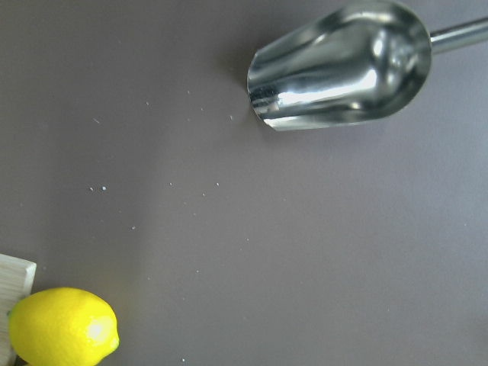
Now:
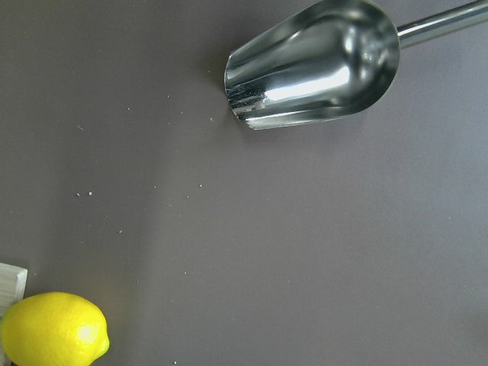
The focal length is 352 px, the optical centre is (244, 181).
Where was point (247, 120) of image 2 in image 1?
[268, 121]
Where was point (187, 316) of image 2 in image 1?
[197, 315]
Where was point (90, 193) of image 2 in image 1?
[103, 188]
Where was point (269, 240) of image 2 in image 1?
[283, 243]
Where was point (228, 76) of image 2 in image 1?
[250, 76]
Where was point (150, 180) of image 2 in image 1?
[166, 177]
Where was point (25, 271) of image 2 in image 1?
[34, 265]
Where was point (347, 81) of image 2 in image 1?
[373, 86]
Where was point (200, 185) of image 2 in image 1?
[216, 184]
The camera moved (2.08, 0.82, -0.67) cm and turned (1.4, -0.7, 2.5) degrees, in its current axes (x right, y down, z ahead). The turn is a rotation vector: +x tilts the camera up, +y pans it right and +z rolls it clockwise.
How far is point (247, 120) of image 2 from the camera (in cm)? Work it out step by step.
In image 1: (268, 121)
Lens distortion: small
Without the rotation = (268, 121) rotated by (-1.4, 0.7, -2.5) degrees = (270, 129)
Shift in x = 270 - 247 = 23 px
Pixels from centre = 270 - 244 = 26 px
Depth = (focal length * move right - pixels from centre * move ahead) / shift = (352 * 2.08 - 26 * (-0.67)) / 23 = (732.16 - (-17.42)) / 23 = 749.58 / 23 = 32.6 cm
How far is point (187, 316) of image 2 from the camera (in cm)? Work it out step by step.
In image 1: (197, 315)
Lens distortion: small
Without the rotation = (197, 315) rotated by (-1.4, 0.7, -2.5) degrees = (207, 327)
Shift in x = 207 - 187 = 20 px
Pixels from centre = 207 - 244 = -37 px
Depth = (focal length * move right - pixels from centre * move ahead) / shift = (352 * 2.08 - (-37) * (-0.67)) / 20 = (732.16 - 24.79) / 20 = 707.37 / 20 = 35.4 cm
